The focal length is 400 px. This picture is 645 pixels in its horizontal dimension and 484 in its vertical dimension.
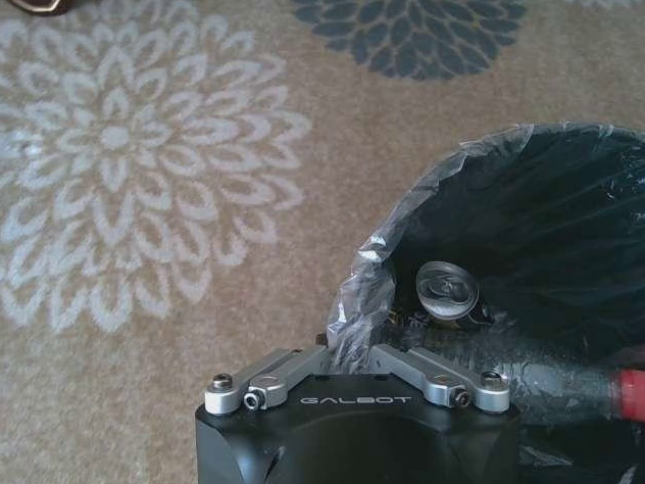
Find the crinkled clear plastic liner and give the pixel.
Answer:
[364, 292]

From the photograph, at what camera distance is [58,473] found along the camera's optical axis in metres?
0.352

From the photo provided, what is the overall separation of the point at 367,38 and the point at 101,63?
1.136 ft

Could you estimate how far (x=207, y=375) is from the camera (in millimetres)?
393

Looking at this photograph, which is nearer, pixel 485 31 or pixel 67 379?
pixel 67 379

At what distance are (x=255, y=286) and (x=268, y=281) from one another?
0.015m

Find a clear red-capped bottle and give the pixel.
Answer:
(566, 391)

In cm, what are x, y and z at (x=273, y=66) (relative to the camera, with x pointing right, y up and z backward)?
(-6.4, 22.7, -52.3)

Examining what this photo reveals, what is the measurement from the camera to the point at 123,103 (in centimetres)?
47.9

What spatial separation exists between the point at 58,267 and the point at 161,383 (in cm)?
16.2

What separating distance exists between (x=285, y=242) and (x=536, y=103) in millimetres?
401

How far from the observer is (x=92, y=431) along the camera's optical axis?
36.6 cm

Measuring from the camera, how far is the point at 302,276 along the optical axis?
0.438m

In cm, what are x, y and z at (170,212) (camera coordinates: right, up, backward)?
(-16.7, 3.2, -44.3)

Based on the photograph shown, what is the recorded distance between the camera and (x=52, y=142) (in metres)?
0.452

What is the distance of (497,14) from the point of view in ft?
1.969

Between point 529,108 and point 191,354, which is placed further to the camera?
point 529,108

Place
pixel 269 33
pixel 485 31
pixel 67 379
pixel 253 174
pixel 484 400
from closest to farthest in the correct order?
1. pixel 484 400
2. pixel 67 379
3. pixel 253 174
4. pixel 269 33
5. pixel 485 31

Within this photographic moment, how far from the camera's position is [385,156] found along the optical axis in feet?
1.637
